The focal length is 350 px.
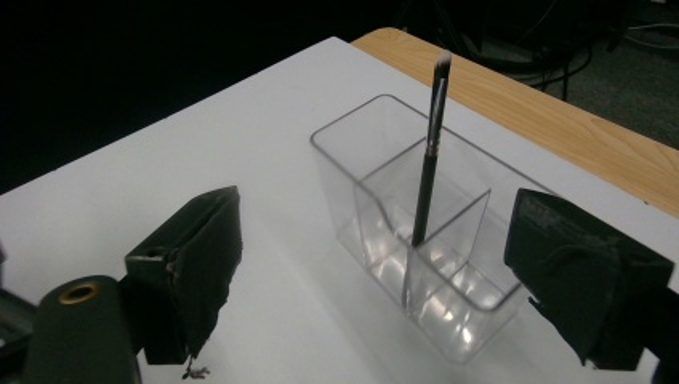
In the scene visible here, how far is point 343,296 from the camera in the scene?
24.2 centimetres

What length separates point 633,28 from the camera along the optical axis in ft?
4.855

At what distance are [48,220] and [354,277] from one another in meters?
0.298

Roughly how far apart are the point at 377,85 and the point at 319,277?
0.785 feet

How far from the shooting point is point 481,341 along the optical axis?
174 millimetres

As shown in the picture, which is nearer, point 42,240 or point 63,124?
point 42,240

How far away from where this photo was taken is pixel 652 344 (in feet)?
0.212

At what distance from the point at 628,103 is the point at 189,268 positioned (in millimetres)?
1585

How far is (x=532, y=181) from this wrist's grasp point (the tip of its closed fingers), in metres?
0.095

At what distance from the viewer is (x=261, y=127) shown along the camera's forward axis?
374 mm

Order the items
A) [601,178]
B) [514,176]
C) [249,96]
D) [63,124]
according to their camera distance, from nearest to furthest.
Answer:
1. [514,176]
2. [601,178]
3. [249,96]
4. [63,124]

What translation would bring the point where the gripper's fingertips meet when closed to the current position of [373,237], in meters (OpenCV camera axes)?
(0.011, 0.019, 0.084)

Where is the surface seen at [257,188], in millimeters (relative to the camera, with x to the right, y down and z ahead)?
(-75, -3, 318)

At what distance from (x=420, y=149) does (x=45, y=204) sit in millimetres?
367

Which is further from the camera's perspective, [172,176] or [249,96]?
[249,96]

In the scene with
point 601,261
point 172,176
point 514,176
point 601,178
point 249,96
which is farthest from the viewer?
point 249,96

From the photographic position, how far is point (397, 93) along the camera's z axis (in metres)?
0.381

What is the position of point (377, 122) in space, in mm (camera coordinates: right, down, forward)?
(24, -44, 221)

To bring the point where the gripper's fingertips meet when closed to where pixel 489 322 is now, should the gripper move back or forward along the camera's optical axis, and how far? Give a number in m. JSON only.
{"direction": "forward", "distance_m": 0.039}

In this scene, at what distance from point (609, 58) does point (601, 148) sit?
56.70 inches

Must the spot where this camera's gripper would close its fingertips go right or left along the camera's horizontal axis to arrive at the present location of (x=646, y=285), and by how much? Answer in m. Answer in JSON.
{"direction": "right", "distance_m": 0.046}

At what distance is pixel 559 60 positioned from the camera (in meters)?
1.373

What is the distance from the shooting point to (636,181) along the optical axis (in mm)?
293

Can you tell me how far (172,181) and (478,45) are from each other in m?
1.568

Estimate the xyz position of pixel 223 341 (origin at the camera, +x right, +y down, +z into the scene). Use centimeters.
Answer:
(-7.7, 10.1, 23.3)

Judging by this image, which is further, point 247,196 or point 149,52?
point 149,52

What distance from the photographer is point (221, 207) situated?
0.269ft
